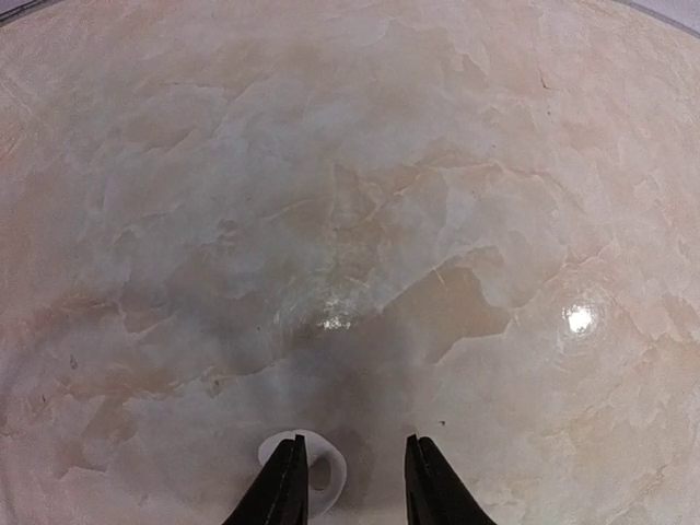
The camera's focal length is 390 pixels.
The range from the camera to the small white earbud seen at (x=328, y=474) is 11.0 centimeters.
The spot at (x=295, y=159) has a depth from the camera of 13.4 centimeters.
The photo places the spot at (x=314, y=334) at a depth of 12.0 centimeters.
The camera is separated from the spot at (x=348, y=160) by 13.4 centimeters.
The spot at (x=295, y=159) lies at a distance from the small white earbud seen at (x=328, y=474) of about 10.7 centimeters.
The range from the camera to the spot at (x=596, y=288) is 12.6 centimeters.
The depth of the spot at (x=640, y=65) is 15.6 centimeters.
